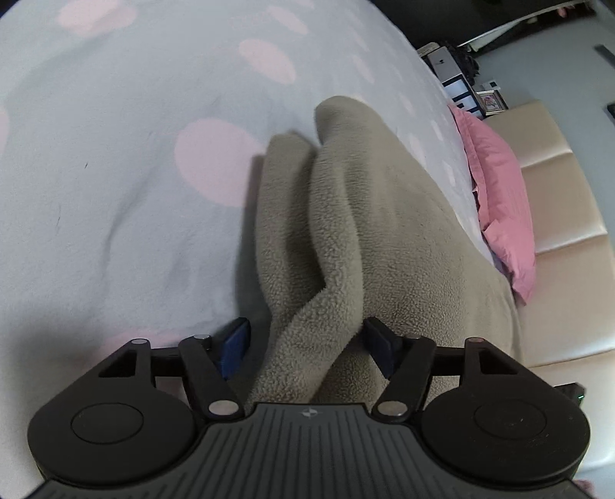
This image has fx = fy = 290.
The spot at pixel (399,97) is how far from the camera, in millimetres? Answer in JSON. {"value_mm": 503}
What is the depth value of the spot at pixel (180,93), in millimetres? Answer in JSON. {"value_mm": 155}
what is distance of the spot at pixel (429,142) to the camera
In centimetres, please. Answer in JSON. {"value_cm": 55.3}
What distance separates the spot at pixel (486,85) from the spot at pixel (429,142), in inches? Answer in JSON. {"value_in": 61.5}
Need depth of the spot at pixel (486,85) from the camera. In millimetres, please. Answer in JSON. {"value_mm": 1415}
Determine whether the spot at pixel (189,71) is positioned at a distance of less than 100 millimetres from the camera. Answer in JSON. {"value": false}
